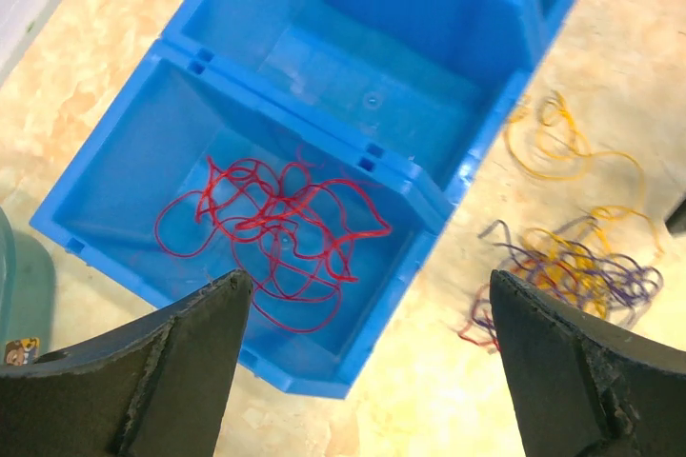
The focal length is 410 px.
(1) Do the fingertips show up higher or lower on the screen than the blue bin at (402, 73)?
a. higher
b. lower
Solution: b. lower
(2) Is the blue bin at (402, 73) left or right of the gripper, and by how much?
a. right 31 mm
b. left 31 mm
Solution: a. right 31 mm
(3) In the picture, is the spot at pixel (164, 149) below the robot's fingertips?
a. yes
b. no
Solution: b. no
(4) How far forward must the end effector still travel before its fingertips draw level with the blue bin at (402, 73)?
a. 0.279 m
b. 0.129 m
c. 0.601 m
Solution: a. 0.279 m
